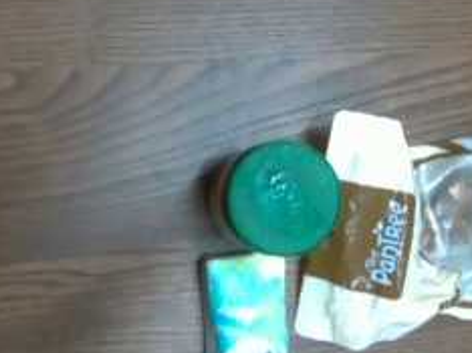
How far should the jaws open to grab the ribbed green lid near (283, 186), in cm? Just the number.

6.6

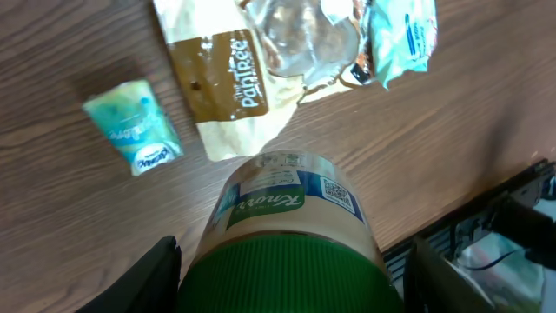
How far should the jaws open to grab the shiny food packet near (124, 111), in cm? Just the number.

4.9

